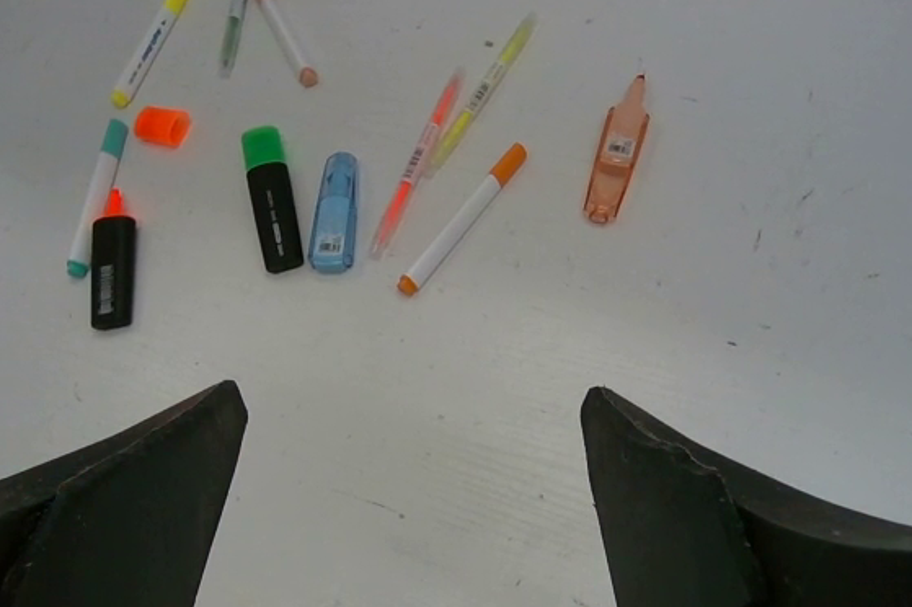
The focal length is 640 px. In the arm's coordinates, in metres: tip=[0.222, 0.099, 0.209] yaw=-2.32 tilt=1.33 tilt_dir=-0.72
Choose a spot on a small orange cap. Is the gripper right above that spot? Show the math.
Small orange cap: at (160, 126)
Spot straight below the gripper: (470, 526)
Offset right in the picture ≈ -0.210 m
Offset up in the picture ≈ 0.267 m
Picture right, in the arm's axes = (cos(yaw), sin(yaw)) = (cos(-2.32), sin(-2.32)) = (-0.681, -0.732)
Picture up, in the arm's axes = (-sin(yaw), cos(yaw)) = (0.732, -0.681)
Move = offset right × picture right + offset up × picture up = -0.210 × (-0.681, -0.732) + 0.267 × (0.732, -0.681) = (0.338, -0.028) m
New position = tip + move = (0.222, 0.099) + (0.338, -0.028) = (0.560, 0.071) m
Length of the move = √(0.338² + (-0.028)²) = 0.339 m
Lined up (within 0.02 m)? 0.339 ≥ 0.02, so no
